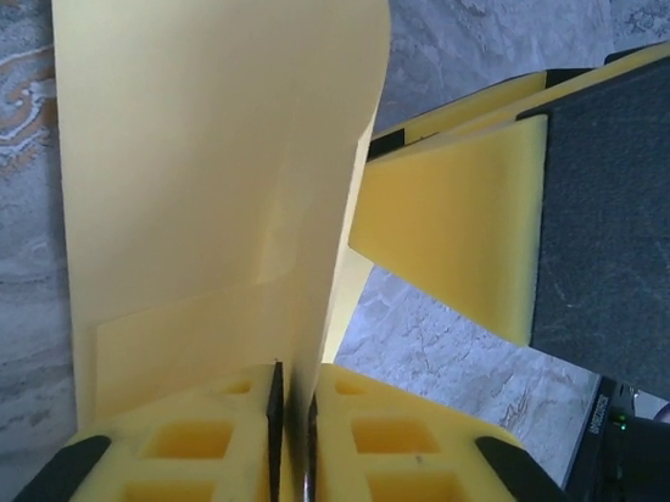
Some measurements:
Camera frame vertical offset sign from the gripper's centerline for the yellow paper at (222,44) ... Up
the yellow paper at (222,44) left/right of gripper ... Left
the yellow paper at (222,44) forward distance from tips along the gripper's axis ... 1.5 in
